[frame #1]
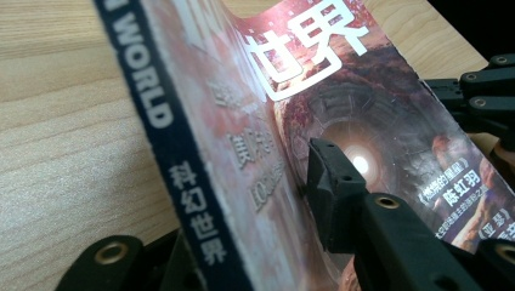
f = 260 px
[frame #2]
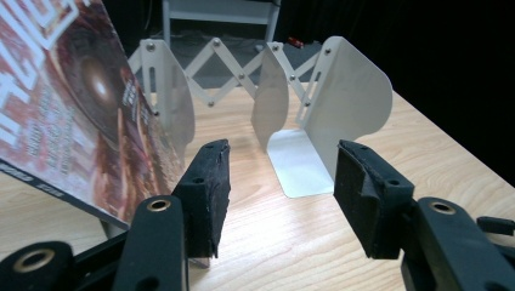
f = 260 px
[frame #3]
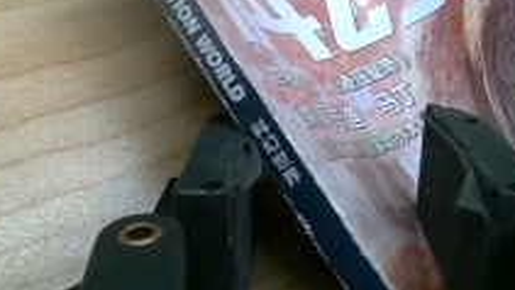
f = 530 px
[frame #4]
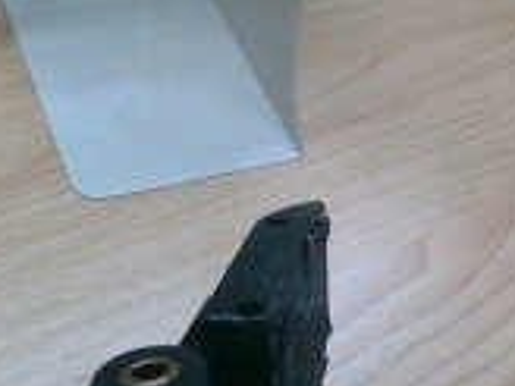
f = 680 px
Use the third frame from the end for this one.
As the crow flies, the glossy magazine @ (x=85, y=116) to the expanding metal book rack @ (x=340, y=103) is 31 cm.
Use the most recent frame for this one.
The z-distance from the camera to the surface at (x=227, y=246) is 24 cm.
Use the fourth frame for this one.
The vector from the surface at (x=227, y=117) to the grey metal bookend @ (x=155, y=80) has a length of 3 cm.
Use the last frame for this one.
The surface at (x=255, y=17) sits 29 cm from the camera.
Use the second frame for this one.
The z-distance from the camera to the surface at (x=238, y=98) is 50 cm.
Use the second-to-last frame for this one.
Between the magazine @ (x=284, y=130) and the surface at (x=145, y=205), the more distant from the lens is the surface at (x=145, y=205).
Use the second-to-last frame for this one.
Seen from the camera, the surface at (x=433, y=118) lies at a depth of 9 cm.
